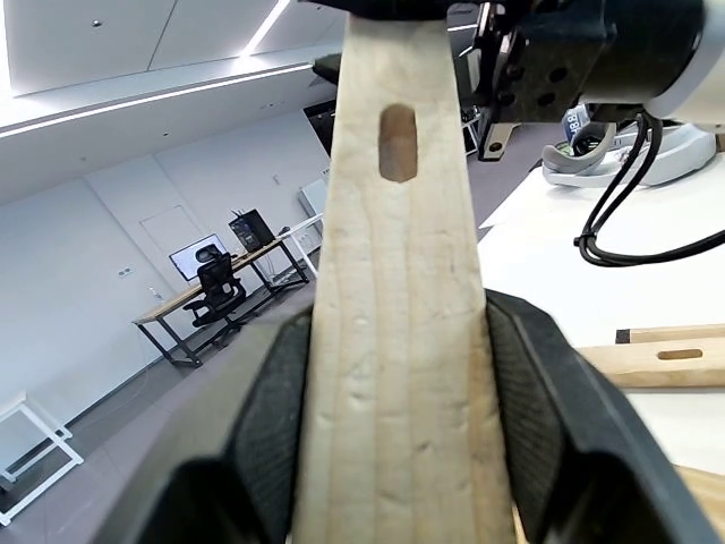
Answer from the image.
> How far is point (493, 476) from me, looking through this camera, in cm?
6.7 cm
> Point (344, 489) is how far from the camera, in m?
0.067 m
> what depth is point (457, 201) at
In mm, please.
90 mm
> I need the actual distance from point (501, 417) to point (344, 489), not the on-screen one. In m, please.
0.035 m
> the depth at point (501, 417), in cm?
7.1 cm
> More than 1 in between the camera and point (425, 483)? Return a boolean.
True
